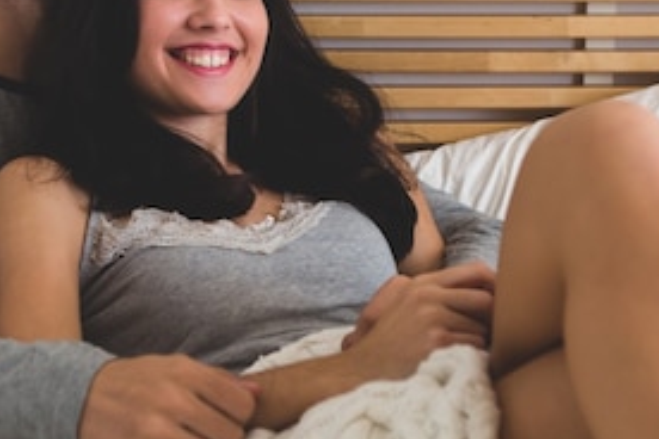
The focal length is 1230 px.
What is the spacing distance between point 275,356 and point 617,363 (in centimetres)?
44

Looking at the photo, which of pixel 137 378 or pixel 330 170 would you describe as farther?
pixel 330 170

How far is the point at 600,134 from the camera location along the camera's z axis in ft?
2.97

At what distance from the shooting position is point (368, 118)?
1558 millimetres

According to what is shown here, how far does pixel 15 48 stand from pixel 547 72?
82 centimetres

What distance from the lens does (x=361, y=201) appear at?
1451 mm

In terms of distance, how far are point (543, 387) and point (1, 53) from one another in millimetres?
913

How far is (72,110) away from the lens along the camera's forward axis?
4.53 feet

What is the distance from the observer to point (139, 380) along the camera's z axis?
41.0 inches

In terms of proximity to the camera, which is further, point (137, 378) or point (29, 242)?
point (29, 242)

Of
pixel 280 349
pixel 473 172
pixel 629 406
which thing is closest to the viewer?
pixel 629 406

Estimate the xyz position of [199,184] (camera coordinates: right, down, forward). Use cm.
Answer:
(-14, -4, 134)

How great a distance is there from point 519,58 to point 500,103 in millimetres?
75

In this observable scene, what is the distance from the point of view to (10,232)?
48.9 inches

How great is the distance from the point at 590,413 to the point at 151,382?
381mm

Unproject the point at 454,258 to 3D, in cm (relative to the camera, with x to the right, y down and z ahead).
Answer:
(15, 5, 144)

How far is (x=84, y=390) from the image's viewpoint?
1042 millimetres

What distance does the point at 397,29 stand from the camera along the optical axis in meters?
1.85

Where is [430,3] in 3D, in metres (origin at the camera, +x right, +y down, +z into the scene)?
(0.16, -0.33, 1.88)

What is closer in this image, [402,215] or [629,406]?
[629,406]

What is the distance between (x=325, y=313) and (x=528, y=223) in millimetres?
394

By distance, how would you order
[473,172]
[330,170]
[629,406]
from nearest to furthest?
[629,406] → [330,170] → [473,172]

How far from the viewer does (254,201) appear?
1.38 m
